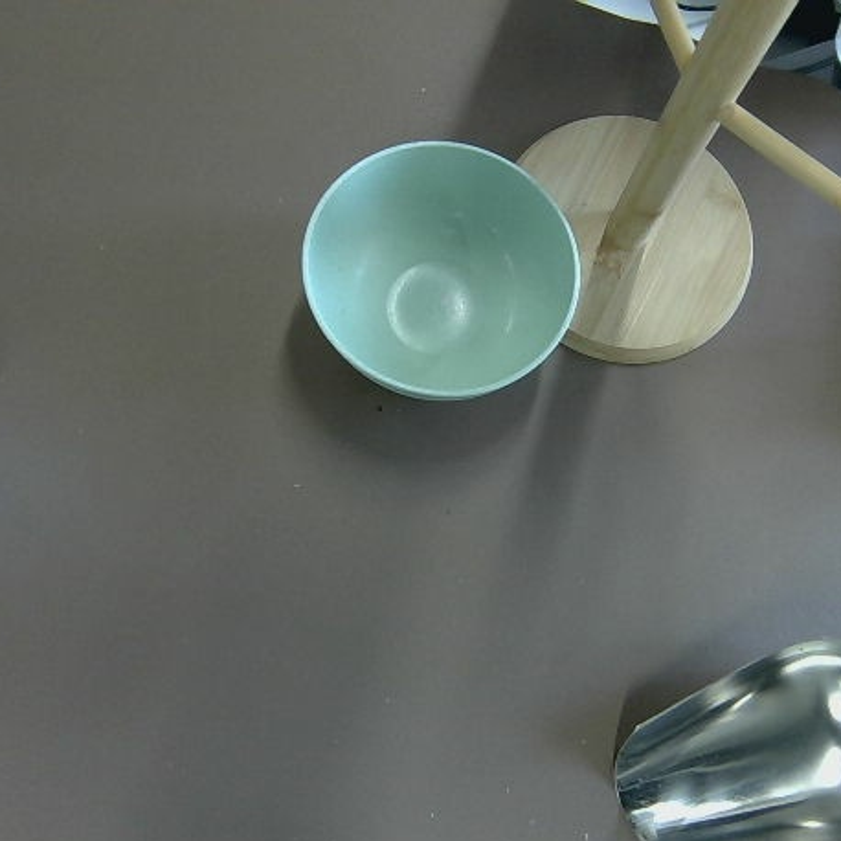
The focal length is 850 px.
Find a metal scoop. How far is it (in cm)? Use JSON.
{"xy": [786, 757], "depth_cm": 40.2}
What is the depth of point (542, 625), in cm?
42.9
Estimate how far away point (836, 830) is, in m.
0.394
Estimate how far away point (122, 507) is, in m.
0.416
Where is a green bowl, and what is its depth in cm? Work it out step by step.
Pixel: (439, 272)
Edges: (359, 162), (520, 376)
Size in the image = sqrt((520 - 359)^2 + (376 - 162)^2) = 268 px
Real size ≈ 13.3 cm
Depth = focal length * real size / size in the image = 850 * 13.3 / 268 = 42.2 cm
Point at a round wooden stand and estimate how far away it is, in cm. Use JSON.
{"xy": [663, 250], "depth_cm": 47.7}
